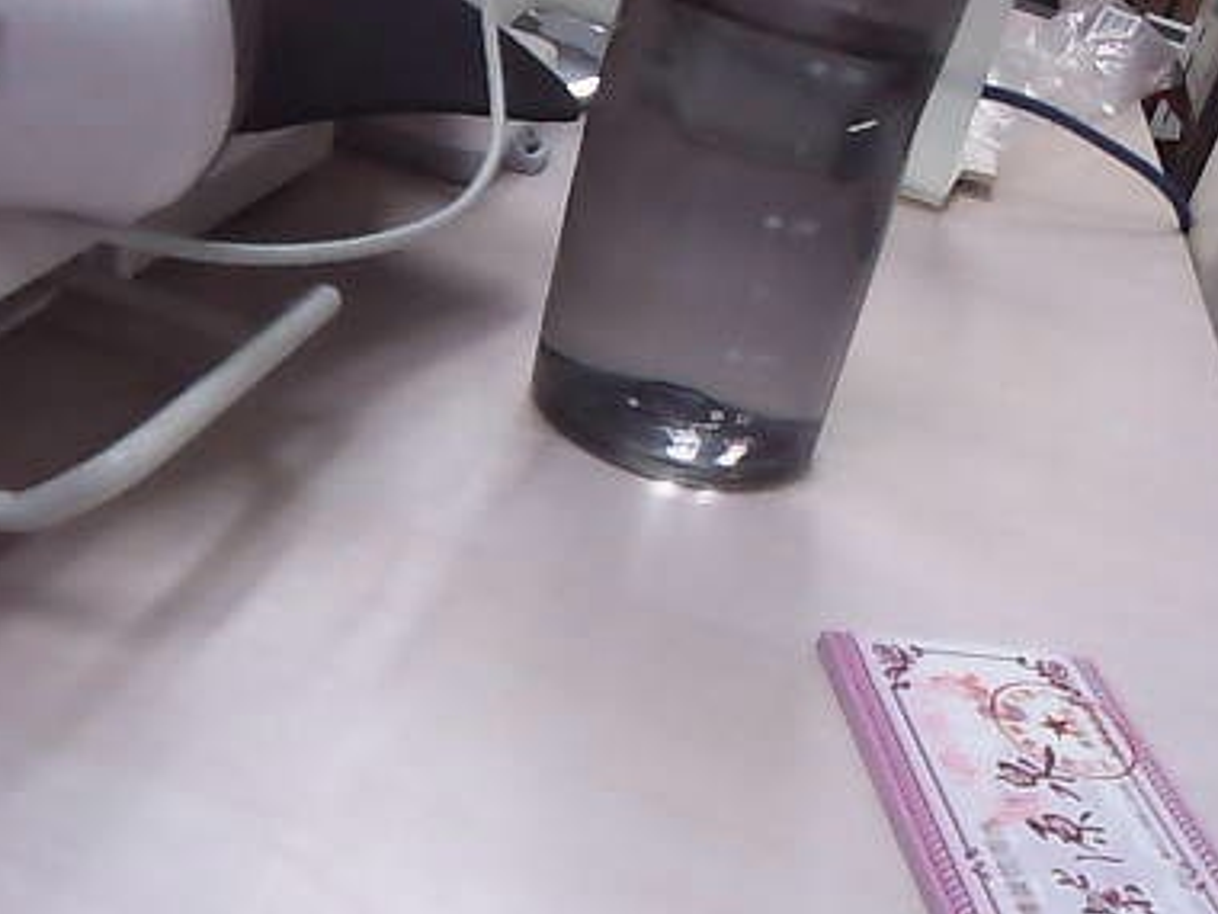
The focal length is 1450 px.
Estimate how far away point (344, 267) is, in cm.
37.3
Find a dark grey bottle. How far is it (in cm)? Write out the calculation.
Position in the image: (754, 184)
Edge pixels: (583, 129), (895, 204)
Size in the image = sqrt((895 - 583)^2 + (204 - 129)^2) = 321 px
True size ≈ 6.8 cm
Distance = focal length * true size / size in the image = 1450 * 6.8 / 321 = 30.7 cm
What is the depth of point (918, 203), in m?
0.560
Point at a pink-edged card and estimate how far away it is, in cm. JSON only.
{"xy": [1043, 889], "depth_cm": 23.8}
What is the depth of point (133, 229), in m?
0.223
